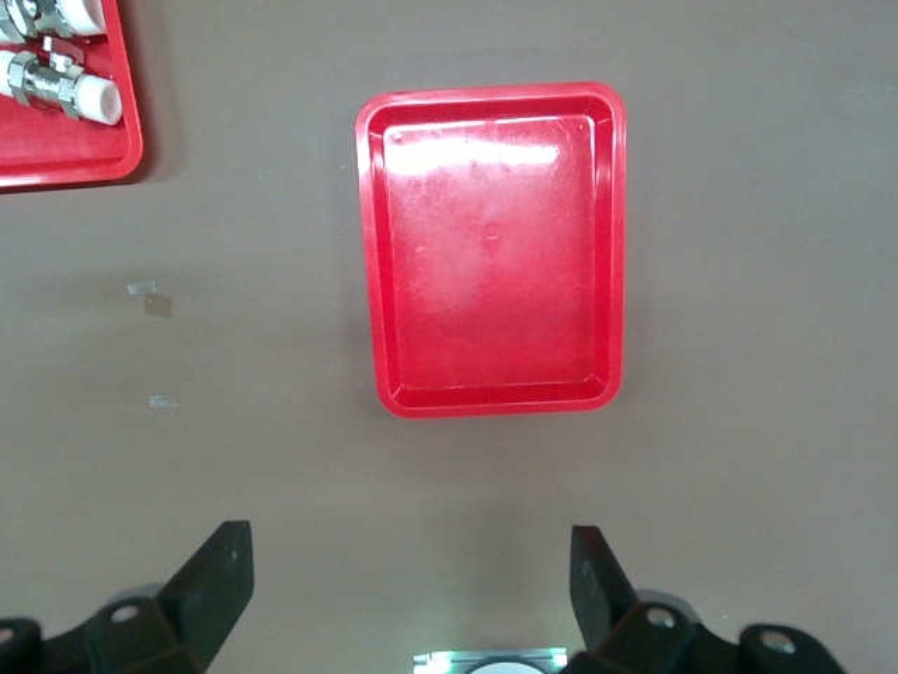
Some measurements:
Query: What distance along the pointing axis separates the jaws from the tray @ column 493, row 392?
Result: 44.0 centimeters
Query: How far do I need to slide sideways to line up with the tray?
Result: right 6.0 centimeters
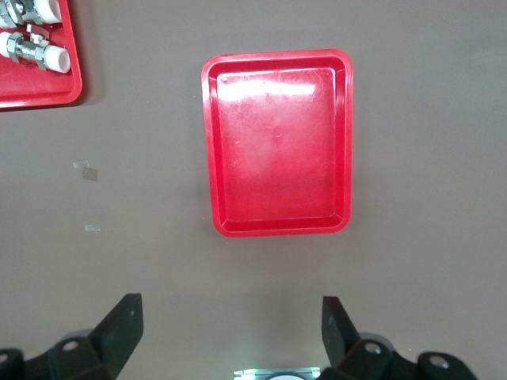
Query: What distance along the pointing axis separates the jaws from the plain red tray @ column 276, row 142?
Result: 43.4 centimeters
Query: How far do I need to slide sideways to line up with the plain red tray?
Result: right 5.5 centimeters
